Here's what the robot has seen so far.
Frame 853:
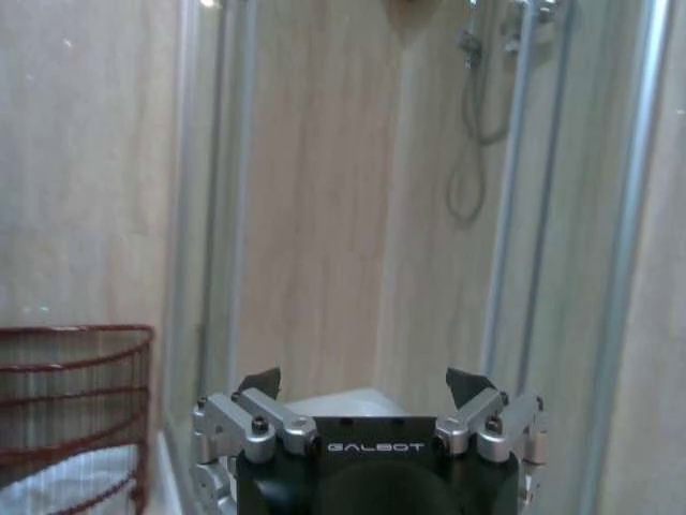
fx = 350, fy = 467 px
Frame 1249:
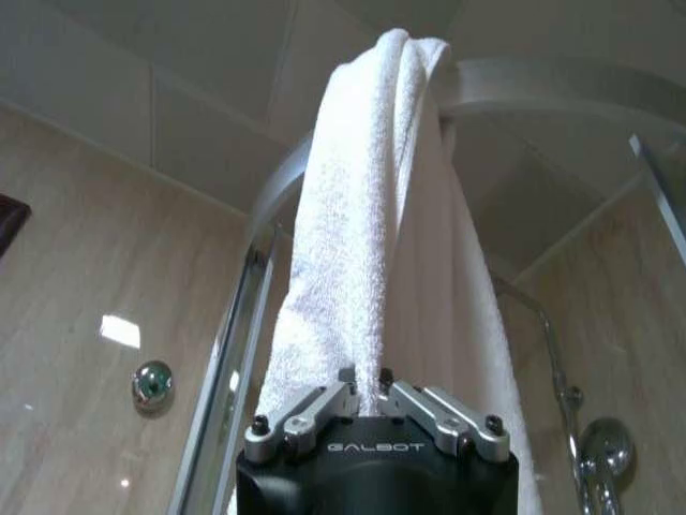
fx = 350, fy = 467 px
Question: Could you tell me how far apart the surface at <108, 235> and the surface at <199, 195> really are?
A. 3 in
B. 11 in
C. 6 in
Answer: B

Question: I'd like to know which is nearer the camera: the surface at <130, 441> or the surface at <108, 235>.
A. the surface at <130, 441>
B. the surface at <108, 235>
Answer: A

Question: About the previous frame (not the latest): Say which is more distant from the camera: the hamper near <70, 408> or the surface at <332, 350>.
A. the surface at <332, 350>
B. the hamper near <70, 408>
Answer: A

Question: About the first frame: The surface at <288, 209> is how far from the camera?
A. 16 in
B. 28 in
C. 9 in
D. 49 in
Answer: D

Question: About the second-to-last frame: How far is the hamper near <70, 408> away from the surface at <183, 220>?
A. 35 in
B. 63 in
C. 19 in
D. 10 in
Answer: C

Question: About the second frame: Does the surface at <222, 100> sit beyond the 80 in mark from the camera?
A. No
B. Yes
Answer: A

